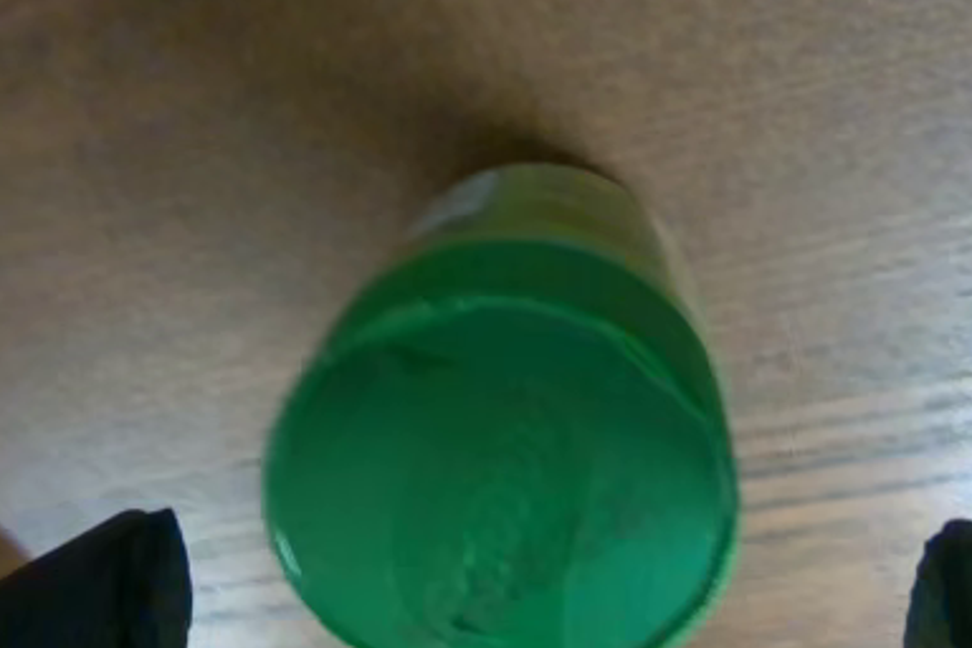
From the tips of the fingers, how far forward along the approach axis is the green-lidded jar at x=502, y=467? Close to 0.017 meters.
